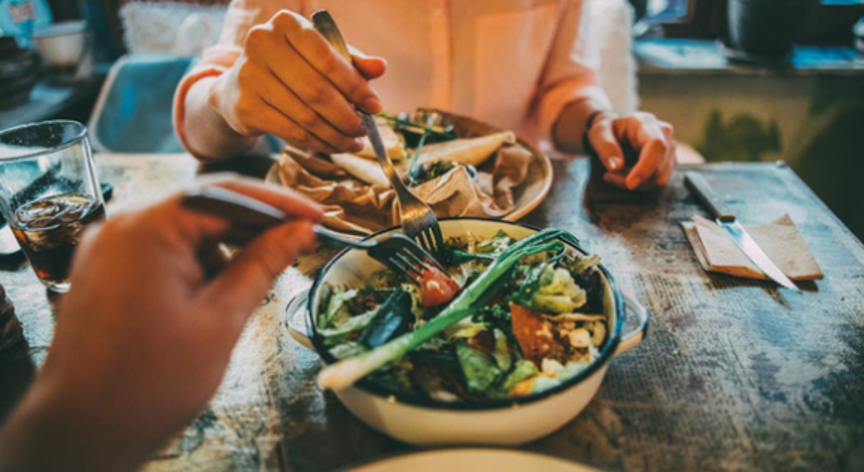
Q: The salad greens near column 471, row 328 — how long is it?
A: about 0.193 metres
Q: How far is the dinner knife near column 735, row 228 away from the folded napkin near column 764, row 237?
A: about 0.028 metres
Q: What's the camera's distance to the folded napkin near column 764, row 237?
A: about 0.618 metres
